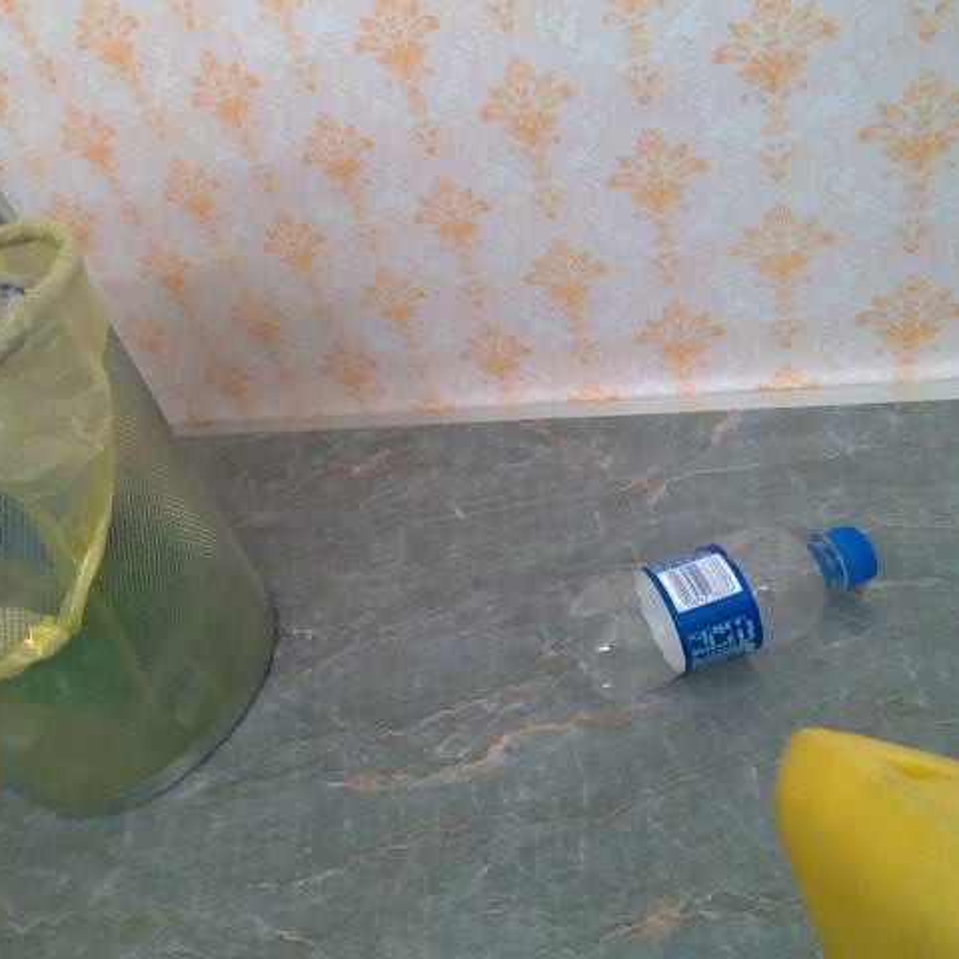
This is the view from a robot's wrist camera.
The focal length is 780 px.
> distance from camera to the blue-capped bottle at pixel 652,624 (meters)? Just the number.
0.388
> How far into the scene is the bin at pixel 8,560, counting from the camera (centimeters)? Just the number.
33.5
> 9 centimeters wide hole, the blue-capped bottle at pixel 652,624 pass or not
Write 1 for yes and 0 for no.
1
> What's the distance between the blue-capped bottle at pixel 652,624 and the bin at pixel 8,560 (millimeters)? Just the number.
302
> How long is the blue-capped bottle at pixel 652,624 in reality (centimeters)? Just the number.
15.7
